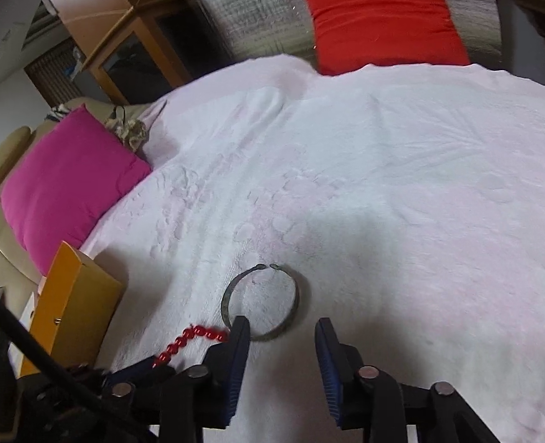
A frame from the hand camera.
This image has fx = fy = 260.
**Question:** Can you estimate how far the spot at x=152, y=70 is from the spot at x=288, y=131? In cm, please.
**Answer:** approximately 77.0 cm

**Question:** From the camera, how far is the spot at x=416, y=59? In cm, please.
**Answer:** approximately 44.6 cm

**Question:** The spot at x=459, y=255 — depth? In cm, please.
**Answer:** approximately 13.7 cm

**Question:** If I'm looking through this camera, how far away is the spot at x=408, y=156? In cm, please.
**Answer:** approximately 21.4 cm

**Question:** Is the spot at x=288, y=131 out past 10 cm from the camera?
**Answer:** yes

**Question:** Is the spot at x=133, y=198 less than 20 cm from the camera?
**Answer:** no

